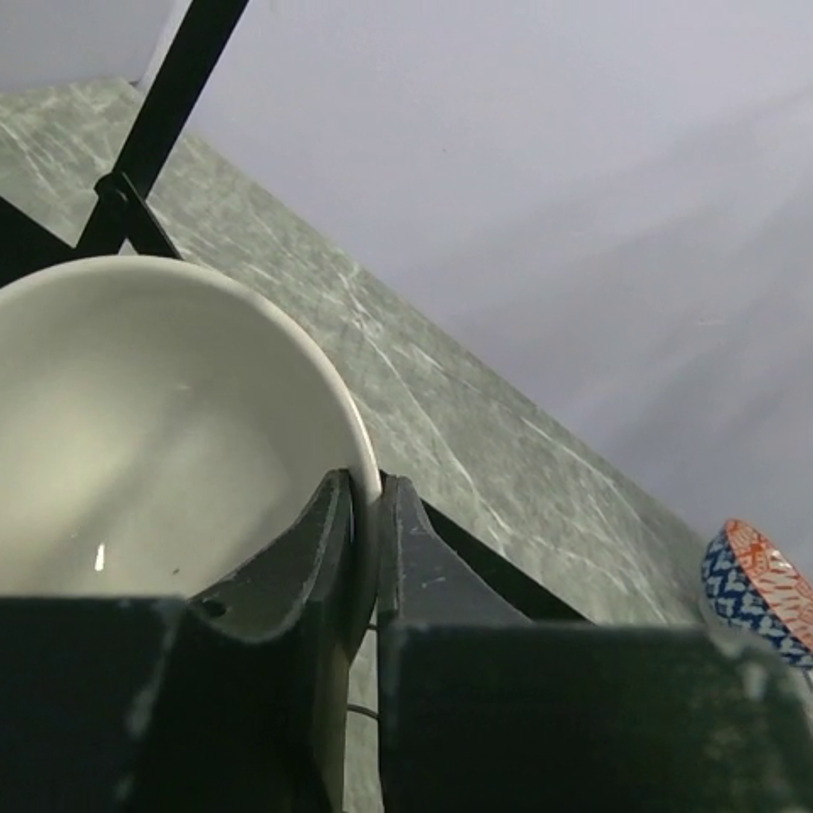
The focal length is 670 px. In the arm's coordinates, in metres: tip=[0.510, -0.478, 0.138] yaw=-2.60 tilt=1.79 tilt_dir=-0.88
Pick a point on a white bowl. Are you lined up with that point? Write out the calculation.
White bowl: at (122, 422)
Where the gripper would land if lowered vertically: (166, 718)
Gap right in the picture ≈ -0.055 m
Gap up in the picture ≈ 0.014 m
Picture right, in the arm's axes = (cos(yaw), sin(yaw)) = (cos(-2.60), sin(-2.60)) = (-0.857, -0.516)
Picture up, in the arm's axes = (-sin(yaw), cos(yaw)) = (0.516, -0.857)
Move = gap right · picture right + gap up · picture up = -0.055 · (-0.857, -0.516) + 0.014 · (0.516, -0.857) = (0.054, 0.016) m
Goal = tip + move = (0.510, -0.478) + (0.054, 0.016) = (0.564, -0.462) m
Distance to move = √(0.054² + 0.016²) = 0.056 m
Lined up (within 0.02 m)? 0.056 ≥ 0.02, so no
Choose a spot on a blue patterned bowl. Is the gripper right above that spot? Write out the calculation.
Blue patterned bowl: at (754, 591)
Where the gripper would land if lowered vertically: (166, 718)
Gap right in the picture ≈ 0.337 m
Gap up in the picture ≈ 0.178 m
Picture right, in the arm's axes = (cos(yaw), sin(yaw)) = (cos(-2.60), sin(-2.60)) = (-0.857, -0.516)
Picture up, in the arm's axes = (-sin(yaw), cos(yaw)) = (0.516, -0.857)
Move = gap right · picture right + gap up · picture up = 0.337 · (-0.857, -0.516) + 0.178 · (0.516, -0.857) = (-0.197, -0.326) m
Goal = tip + move = (0.510, -0.478) + (-0.197, -0.326) = (0.313, -0.804) m
Distance to move = √((-0.197)² + (-0.326)²) = 0.381 m
Lined up (within 0.02 m)? 0.381 ≥ 0.02, so no
